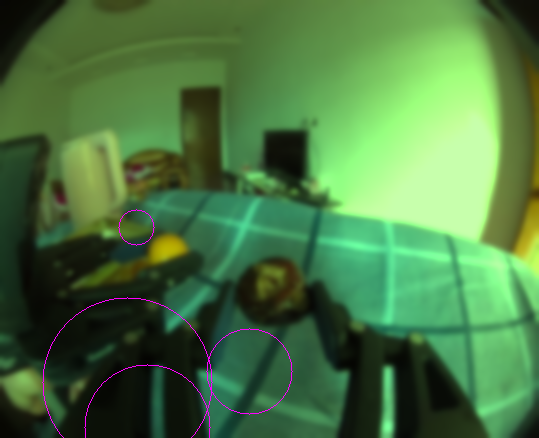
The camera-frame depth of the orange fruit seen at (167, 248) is 0.142 metres.
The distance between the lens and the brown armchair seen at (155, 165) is 3.195 metres.
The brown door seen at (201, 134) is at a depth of 3.854 metres.
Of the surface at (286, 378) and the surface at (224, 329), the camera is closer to the surface at (224, 329).
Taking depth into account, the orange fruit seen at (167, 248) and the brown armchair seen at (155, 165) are 3.857 metres apart.
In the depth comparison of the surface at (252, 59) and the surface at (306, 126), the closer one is the surface at (306, 126).
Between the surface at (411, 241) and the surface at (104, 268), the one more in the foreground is the surface at (104, 268).
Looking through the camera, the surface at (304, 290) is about 0.110 metres away.
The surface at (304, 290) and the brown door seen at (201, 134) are 4.530 metres apart.
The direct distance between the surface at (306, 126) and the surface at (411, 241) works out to 1.702 metres.
